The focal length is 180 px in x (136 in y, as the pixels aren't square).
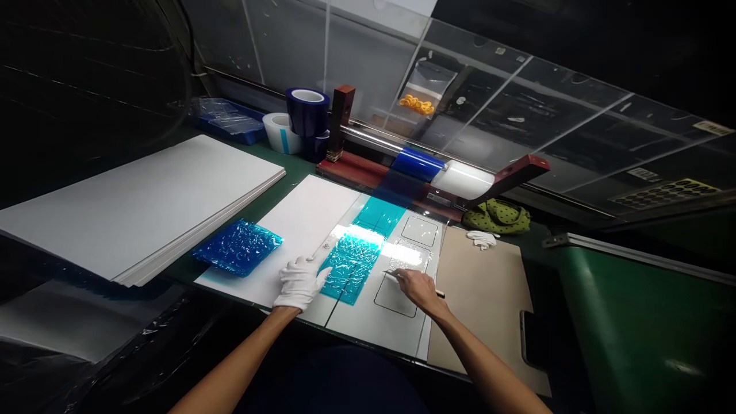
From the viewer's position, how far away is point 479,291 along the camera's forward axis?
0.548 meters

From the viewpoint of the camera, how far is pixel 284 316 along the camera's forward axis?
1.028ft

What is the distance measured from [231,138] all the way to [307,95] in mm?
357

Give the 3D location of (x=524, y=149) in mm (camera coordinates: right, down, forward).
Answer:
(467, -223, 520)

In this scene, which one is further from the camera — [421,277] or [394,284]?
[394,284]

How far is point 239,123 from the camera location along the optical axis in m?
0.624

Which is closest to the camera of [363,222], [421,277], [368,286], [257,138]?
[421,277]

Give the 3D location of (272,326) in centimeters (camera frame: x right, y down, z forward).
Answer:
(-15.4, 26.4, 29.6)

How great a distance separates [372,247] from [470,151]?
20.26 inches

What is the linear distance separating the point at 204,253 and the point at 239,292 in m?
0.142

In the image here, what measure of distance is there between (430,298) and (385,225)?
0.983ft

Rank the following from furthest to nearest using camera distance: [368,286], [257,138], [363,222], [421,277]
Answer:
[257,138] > [363,222] > [368,286] > [421,277]

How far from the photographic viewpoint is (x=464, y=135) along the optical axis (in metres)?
0.530

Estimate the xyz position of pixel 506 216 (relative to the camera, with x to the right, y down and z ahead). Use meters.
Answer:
(0.548, 0.052, 0.690)

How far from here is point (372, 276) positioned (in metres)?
0.482

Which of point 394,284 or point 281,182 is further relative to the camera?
point 281,182

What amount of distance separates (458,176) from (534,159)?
0.543 ft

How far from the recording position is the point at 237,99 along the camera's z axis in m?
0.704

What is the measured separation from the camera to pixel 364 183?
0.619 metres

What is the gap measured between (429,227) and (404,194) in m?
0.185

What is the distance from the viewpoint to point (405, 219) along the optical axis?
603 millimetres

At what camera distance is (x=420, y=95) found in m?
0.458

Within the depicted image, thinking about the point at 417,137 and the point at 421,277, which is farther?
the point at 417,137
